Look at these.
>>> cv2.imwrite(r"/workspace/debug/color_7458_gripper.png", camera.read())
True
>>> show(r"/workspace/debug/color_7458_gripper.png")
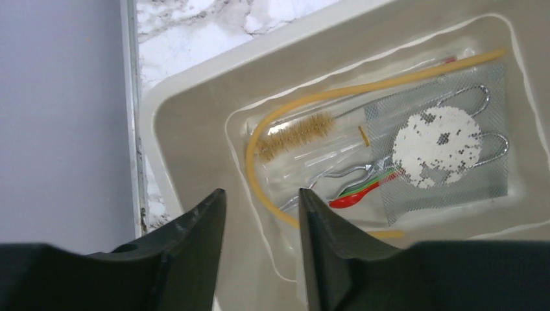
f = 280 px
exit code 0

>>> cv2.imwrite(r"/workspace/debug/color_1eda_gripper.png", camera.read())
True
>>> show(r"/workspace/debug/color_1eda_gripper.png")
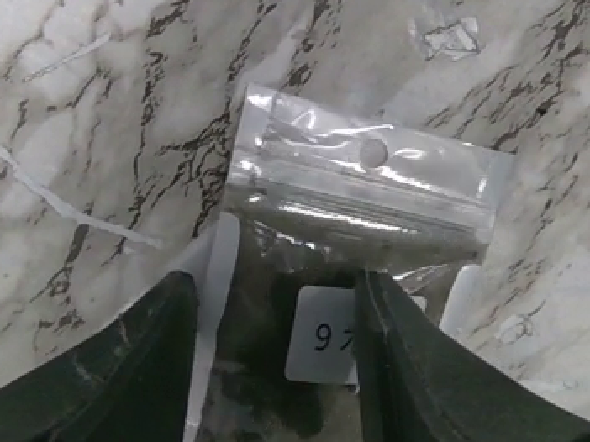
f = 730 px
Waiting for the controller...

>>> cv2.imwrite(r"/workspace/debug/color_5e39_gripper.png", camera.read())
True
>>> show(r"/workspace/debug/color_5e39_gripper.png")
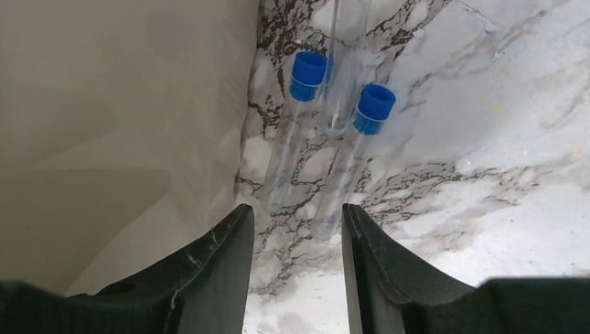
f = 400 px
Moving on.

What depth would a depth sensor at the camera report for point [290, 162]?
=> about 190 mm
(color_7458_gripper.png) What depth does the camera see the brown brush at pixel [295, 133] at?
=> about 296 mm
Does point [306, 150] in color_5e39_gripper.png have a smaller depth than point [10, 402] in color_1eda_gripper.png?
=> no
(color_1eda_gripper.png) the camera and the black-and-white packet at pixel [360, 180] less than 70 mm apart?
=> no
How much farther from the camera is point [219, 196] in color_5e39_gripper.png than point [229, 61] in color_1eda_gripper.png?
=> 56 mm
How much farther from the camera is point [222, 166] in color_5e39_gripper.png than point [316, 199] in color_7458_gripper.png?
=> 61 mm
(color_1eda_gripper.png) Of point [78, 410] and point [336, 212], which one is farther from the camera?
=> point [336, 212]
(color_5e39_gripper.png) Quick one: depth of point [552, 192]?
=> about 145 mm
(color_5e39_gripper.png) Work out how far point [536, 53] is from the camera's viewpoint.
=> about 124 mm
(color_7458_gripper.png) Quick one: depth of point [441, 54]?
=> about 262 mm
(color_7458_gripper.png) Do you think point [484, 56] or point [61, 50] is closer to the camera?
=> point [484, 56]
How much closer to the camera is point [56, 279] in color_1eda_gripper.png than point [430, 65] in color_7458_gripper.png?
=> 118 mm
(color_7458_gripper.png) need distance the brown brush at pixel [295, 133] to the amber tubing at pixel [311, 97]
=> about 40 mm
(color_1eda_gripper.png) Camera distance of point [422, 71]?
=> about 145 mm
